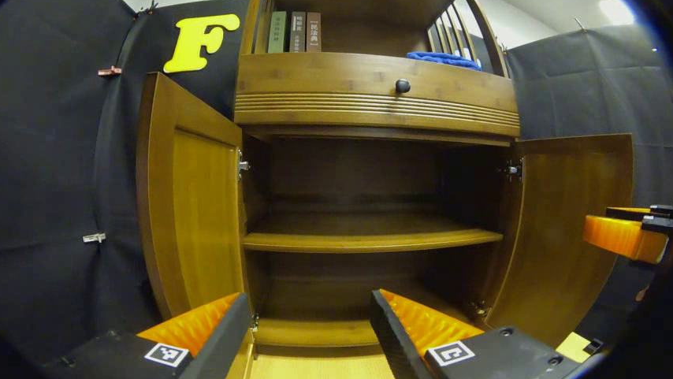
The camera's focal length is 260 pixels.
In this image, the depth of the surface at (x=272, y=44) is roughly 22.8 in.
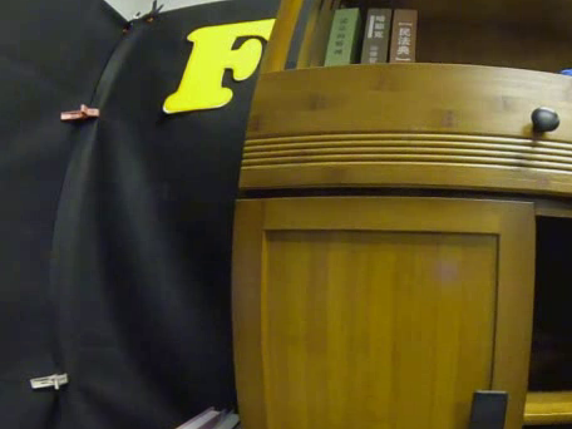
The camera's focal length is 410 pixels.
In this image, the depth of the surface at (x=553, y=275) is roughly 22.8 in.
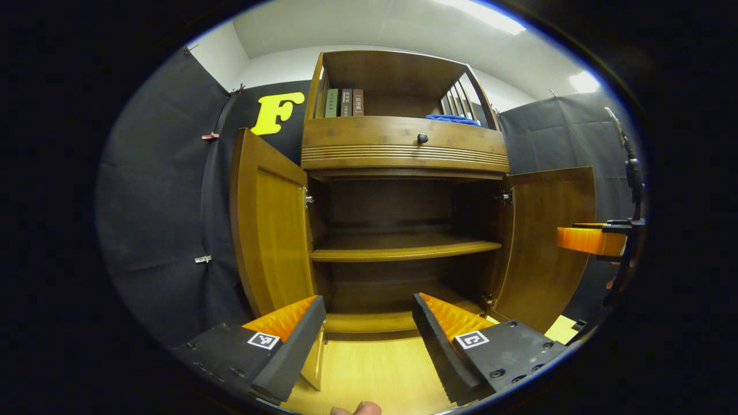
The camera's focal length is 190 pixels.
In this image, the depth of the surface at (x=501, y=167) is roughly 16.0 in.
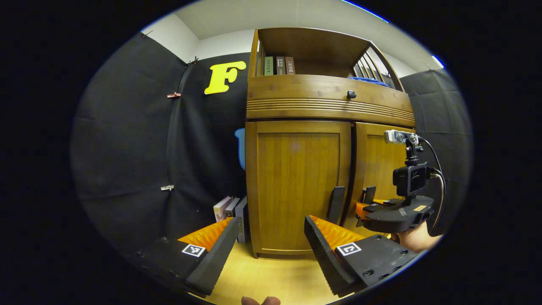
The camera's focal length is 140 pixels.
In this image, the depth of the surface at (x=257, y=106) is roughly 13.5 in.
